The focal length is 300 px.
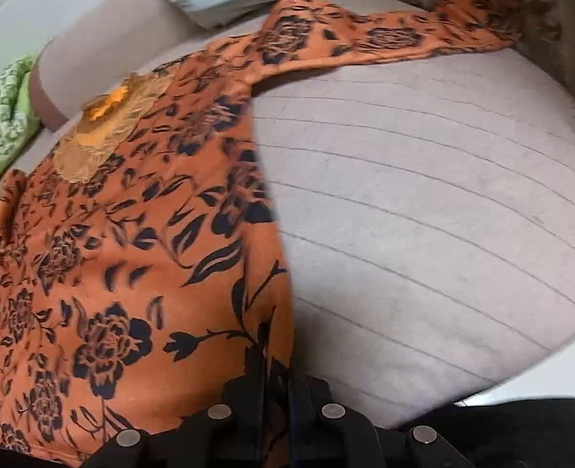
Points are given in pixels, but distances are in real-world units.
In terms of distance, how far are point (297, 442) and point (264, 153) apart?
221 mm

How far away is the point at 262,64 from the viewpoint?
1.029 ft

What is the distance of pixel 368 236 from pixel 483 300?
0.083 m

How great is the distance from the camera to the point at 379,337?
0.153 m

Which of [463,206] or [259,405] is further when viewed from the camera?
[463,206]

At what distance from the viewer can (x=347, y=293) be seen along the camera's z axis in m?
0.170

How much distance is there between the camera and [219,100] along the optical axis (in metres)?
0.298

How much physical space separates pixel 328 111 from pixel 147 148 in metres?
0.214

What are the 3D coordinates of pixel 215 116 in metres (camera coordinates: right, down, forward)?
(-0.073, -0.125, 0.286)

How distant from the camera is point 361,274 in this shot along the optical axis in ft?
0.567

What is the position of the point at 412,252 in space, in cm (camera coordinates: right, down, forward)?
(7.7, 1.0, 17.0)

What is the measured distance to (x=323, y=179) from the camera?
8.48 inches

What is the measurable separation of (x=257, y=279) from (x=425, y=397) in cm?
11.8

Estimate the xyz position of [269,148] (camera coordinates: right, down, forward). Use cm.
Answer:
(-1.5, -7.3, 24.7)

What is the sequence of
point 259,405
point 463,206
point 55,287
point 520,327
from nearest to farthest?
point 259,405 < point 520,327 < point 463,206 < point 55,287

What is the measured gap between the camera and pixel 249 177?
227mm

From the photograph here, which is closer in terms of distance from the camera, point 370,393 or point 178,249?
point 370,393

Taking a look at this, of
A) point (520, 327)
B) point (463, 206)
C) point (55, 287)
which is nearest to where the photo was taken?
point (520, 327)

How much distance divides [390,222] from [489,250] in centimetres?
6.9

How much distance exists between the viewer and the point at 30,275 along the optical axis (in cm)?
27.8

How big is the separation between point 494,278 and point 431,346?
59 mm

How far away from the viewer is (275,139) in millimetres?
251

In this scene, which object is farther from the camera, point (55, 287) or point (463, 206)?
point (55, 287)
